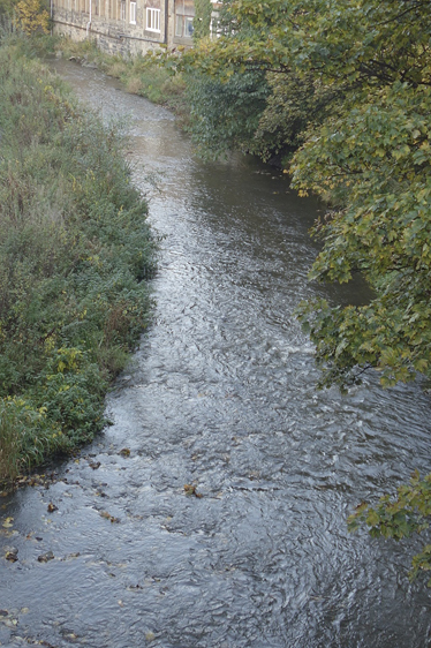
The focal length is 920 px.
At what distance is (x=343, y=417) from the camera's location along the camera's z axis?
13786 mm

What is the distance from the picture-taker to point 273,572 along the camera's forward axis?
10.5 m

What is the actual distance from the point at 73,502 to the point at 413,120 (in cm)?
650

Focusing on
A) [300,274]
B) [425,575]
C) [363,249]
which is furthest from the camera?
[300,274]

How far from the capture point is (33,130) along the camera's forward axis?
2670 cm

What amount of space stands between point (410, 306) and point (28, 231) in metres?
10.2

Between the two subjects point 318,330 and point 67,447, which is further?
point 67,447

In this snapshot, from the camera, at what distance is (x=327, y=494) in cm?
1184

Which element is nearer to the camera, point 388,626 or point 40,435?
point 388,626

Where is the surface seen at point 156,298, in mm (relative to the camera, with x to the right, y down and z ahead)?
(-1181, -533, 18344)

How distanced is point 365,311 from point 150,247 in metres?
12.1

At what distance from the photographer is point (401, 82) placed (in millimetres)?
8879

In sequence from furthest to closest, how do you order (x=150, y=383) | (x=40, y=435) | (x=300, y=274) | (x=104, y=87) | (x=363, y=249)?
(x=104, y=87) → (x=300, y=274) → (x=150, y=383) → (x=40, y=435) → (x=363, y=249)

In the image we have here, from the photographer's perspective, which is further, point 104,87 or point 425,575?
point 104,87

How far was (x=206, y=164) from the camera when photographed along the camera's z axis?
2971 cm

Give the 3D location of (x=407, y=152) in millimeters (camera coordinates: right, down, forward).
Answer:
(1676, -1498, 7953)

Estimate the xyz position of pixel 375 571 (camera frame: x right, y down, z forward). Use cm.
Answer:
(179, 275, 1056)

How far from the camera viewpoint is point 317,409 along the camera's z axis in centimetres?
1402

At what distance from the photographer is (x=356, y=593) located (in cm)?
1017

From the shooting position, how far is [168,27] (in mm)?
45941

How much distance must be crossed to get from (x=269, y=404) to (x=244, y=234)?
29.1ft

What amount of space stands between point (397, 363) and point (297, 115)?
16.7 meters

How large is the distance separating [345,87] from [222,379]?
19.8ft
